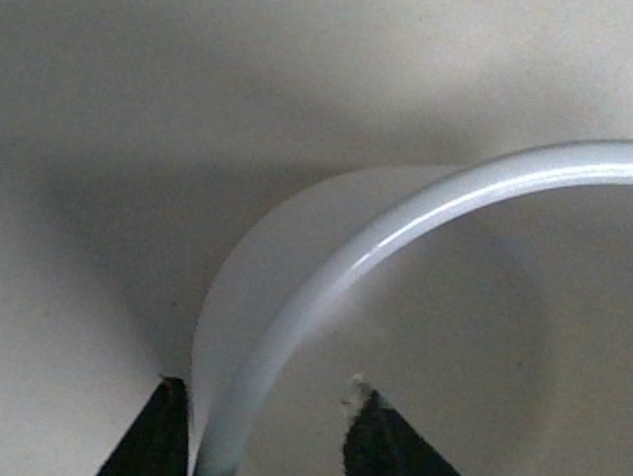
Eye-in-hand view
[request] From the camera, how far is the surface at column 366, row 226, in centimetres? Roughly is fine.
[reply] about 8 centimetres
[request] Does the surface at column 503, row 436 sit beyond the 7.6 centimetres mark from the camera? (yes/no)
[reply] yes
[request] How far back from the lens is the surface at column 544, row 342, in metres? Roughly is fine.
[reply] about 0.18 metres
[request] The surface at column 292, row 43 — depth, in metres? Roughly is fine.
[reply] about 0.16 metres
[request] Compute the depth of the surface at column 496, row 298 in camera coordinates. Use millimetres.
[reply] about 175 millimetres
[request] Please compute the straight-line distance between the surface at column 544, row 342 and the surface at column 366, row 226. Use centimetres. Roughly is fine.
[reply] about 11 centimetres
